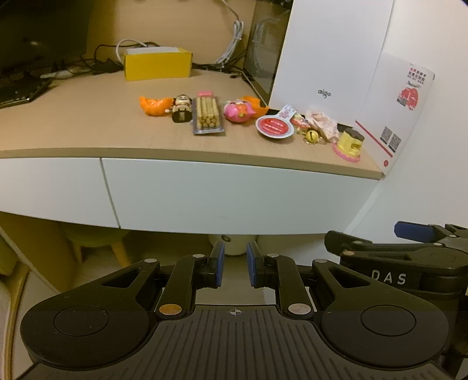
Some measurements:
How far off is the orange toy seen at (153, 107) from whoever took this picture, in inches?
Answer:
approx. 11.9 inches
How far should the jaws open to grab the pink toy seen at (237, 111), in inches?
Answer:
approx. 1.8 inches
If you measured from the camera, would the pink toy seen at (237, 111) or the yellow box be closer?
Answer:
the pink toy
